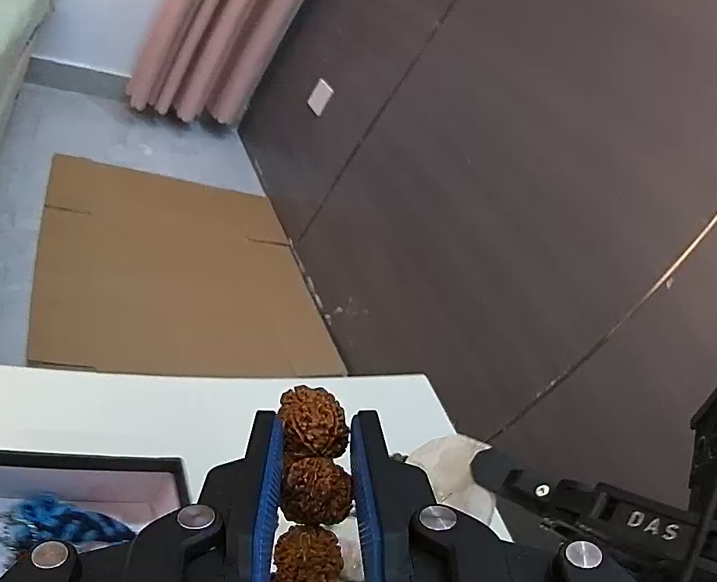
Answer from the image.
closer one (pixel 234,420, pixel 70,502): pixel 70,502
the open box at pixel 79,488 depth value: 19.4 cm
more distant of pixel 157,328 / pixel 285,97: pixel 285,97
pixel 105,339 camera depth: 79.2 cm
